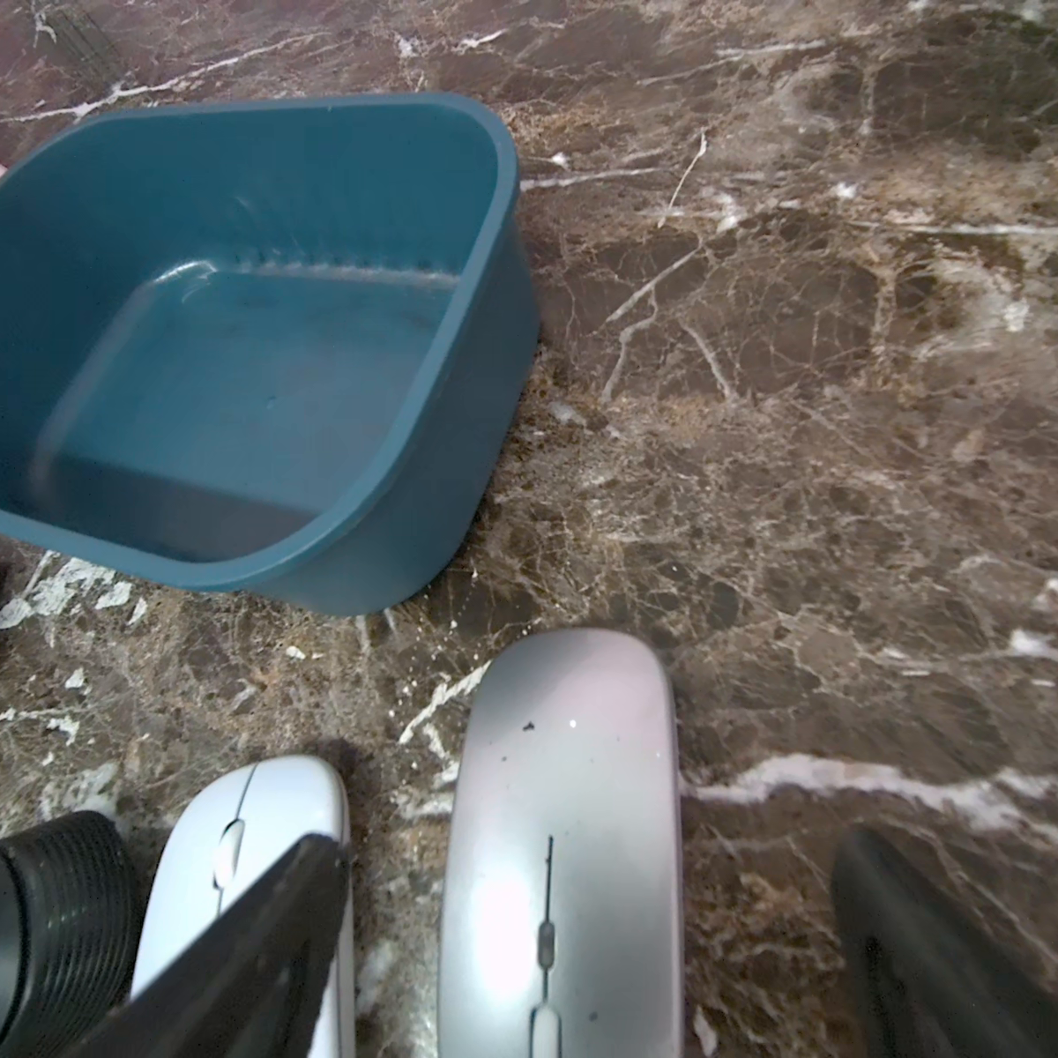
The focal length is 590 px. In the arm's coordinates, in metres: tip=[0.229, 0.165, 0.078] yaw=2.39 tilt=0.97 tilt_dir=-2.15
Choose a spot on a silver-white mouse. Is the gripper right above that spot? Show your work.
Silver-white mouse: at (560, 927)
Going straight down, the gripper lands at: (631, 868)
Offset right in the image ≈ -0.016 m
Offset up in the image ≈ -0.011 m
Image right, in the arm's axes = (cos(yaw), sin(yaw)) = (cos(2.39), sin(2.39)) = (-0.731, 0.683)
Image up, in the arm's axes = (-sin(yaw), cos(yaw)) = (-0.683, -0.731)
Move = offset right × image right + offset up × image up = -0.016 × (-0.731, 0.683) + (-0.011) × (-0.683, -0.731) = (0.019, -0.003) m
Target = tip + move = (0.229, 0.165) + (0.019, -0.003) = (0.248, 0.162) m
Distance to move = √(0.019² + (-0.003)²) = 0.019 m
Lined up (within 0.02 m)? 0.019 < 0.02, so yes
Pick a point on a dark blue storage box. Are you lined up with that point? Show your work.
Dark blue storage box: at (195, 372)
Going straight down, the gripper lands at: (631, 868)
Offset right in the image ≈ -0.195 m
Offset up in the image ≈ 0.184 m
Image right, in the arm's axes = (cos(yaw), sin(yaw)) = (cos(2.39), sin(2.39)) = (-0.731, 0.683)
Image up, in the arm's axes = (-sin(yaw), cos(yaw)) = (-0.683, -0.731)
Move = offset right × image right + offset up × image up = -0.195 × (-0.731, 0.683) + 0.184 × (-0.683, -0.731) = (0.017, -0.268) m
Target = tip + move = (0.229, 0.165) + (0.017, -0.268) = (0.246, -0.103) m
Distance to move = √(0.017² + (-0.268)²) = 0.269 m
Lined up (within 0.02 m)? 0.269 ≥ 0.02, so no
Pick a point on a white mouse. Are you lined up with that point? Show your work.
White mouse: at (271, 802)
Going straight down, the gripper lands at: (631, 868)
Offset right in the image ≈ -0.101 m
Offset up in the image ≈ 0.015 m
Image right, in the arm's axes = (cos(yaw), sin(yaw)) = (cos(2.39), sin(2.39)) = (-0.731, 0.683)
Image up, in the arm's axes = (-sin(yaw), cos(yaw)) = (-0.683, -0.731)
Move = offset right × image right + offset up × image up = -0.101 × (-0.731, 0.683) + 0.015 × (-0.683, -0.731) = (0.064, -0.080) m
Target = tip + move = (0.229, 0.165) + (0.064, -0.080) = (0.293, 0.085) m
Distance to move = √(0.064² + (-0.080)²) = 0.102 m
Lined up (within 0.02 m)? 0.102 ≥ 0.02, so no
